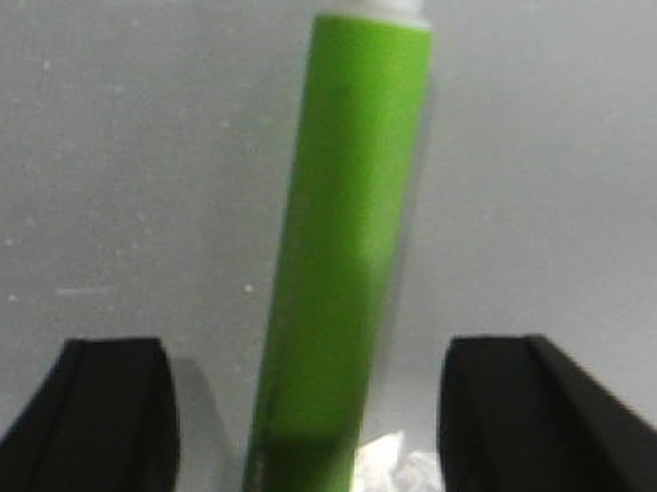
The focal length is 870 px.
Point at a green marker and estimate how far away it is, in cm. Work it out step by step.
Pixel: (365, 84)
Edge pixels: (272, 294), (381, 311)
Span in pixels = √((381 - 272)² + (311 - 294)²) = 110 px
True span ≈ 1.4 cm
Depth = focal length × true span / span in pixels = 870 × 1.4 / 110 = 11.1 cm
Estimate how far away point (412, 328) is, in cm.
12.7
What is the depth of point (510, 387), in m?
0.099
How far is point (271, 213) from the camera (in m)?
0.124
